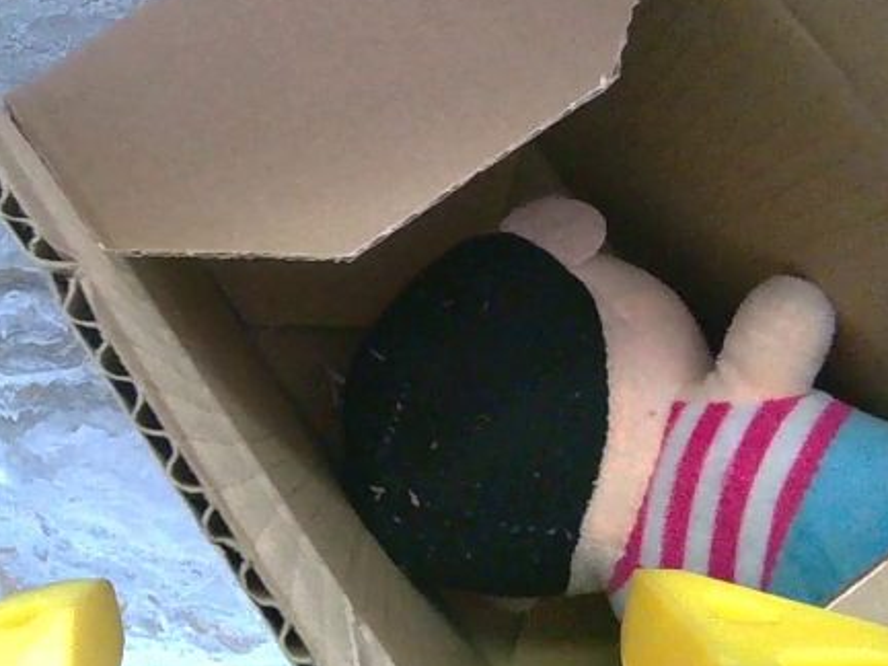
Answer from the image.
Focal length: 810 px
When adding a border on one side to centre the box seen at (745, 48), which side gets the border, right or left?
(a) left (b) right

(b)

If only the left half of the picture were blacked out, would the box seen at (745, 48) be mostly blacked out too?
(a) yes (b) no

(b)

